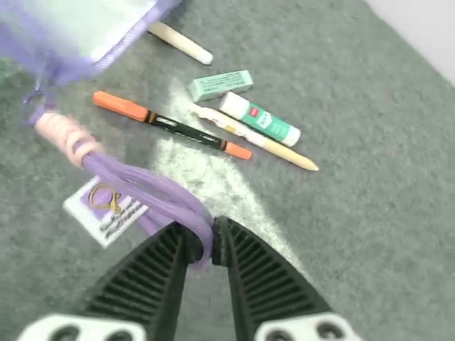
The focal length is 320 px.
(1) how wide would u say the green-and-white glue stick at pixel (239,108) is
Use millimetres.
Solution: 19 mm
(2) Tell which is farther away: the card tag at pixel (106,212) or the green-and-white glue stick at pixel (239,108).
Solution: The green-and-white glue stick lies farther out.
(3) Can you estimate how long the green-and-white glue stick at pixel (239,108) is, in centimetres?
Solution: It comes to about 8.3 cm.
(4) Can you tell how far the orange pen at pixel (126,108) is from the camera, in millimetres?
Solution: 253 mm from the camera.
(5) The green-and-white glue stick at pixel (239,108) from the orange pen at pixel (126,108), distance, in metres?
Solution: They're about 0.098 m apart.
